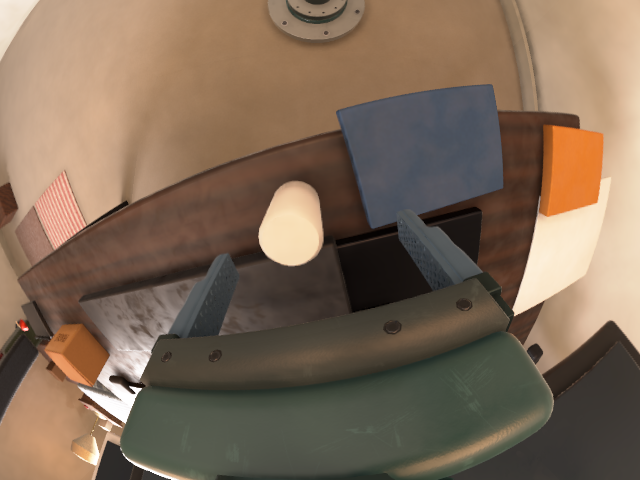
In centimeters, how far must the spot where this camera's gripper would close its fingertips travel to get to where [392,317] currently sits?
9.8

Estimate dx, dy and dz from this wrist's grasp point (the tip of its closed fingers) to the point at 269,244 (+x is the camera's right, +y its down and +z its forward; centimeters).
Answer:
(-3.8, 0.0, 4.9)

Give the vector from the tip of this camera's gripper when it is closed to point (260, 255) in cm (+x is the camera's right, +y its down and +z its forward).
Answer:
(-7.1, 1.6, 14.6)

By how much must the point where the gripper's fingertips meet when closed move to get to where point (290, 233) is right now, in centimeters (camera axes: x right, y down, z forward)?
(-2.0, -0.9, 4.5)

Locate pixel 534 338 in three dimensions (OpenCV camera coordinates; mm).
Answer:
(1496, 687, 1108)

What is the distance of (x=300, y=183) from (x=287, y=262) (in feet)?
0.326

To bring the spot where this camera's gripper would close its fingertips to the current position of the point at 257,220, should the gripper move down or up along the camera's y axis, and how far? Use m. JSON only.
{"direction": "up", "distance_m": 0.028}

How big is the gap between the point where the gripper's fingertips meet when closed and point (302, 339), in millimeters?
95

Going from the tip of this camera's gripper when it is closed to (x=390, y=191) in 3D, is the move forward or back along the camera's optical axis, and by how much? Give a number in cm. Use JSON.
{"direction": "forward", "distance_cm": 10.4}

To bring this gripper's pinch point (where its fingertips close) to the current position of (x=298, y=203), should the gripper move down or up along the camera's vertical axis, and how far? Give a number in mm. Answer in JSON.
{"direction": "up", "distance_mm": 35}

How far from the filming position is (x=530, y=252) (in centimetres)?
33.4

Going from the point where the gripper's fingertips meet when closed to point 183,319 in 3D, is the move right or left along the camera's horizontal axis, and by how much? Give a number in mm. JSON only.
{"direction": "left", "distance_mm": 60}

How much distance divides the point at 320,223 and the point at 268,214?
0.045 meters

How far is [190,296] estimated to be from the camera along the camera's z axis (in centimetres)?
11.5

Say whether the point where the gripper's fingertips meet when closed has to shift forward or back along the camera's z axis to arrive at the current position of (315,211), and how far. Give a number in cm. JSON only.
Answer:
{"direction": "forward", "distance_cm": 6.1}

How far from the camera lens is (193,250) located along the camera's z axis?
0.309 meters

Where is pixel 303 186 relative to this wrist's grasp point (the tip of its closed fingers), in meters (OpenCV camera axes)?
(-0.013, -0.062, 0.104)

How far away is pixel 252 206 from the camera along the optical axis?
11.17 inches

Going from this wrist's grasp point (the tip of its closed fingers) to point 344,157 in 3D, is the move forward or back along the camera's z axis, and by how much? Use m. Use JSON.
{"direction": "forward", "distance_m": 0.108}

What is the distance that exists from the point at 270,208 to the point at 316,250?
0.056 m
